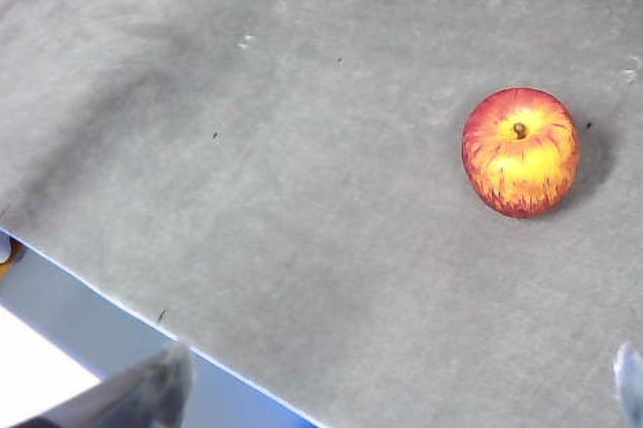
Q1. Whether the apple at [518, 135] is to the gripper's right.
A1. yes

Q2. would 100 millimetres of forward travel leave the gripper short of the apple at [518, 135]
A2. yes

